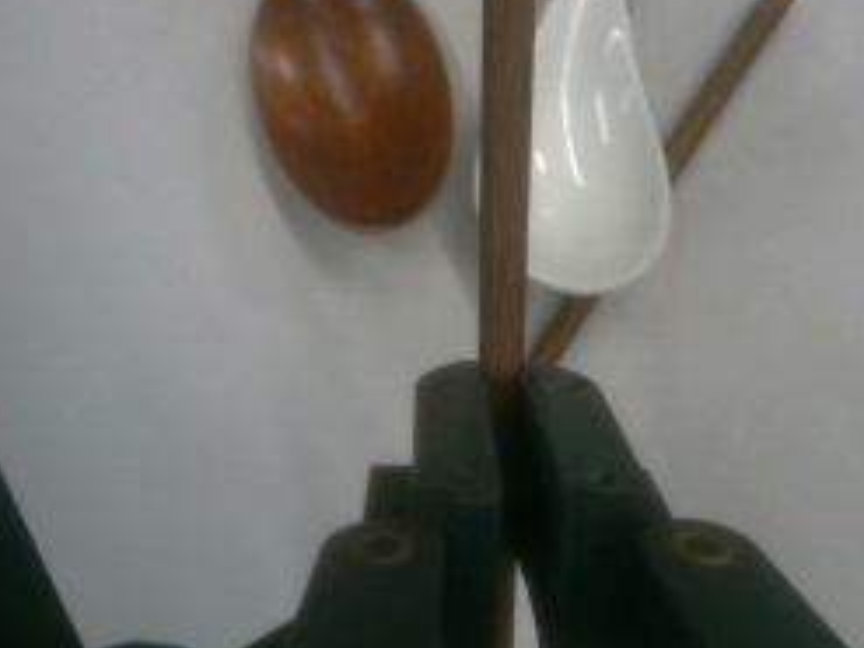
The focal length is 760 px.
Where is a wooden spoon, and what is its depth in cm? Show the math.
Location: (348, 61)
Endpoints: (257, 91), (449, 91)
Apparent span = 449 - 257 = 192 px
True span ≈ 4.0 cm
Depth = focal length · true span / apparent span = 760 · 4.0 / 192 = 15.8 cm
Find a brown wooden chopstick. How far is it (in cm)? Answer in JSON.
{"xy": [750, 40], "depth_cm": 18.0}
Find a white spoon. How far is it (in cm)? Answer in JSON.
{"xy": [599, 183], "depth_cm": 16.3}
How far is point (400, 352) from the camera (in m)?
0.173
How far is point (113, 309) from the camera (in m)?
0.168
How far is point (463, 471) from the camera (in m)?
0.077
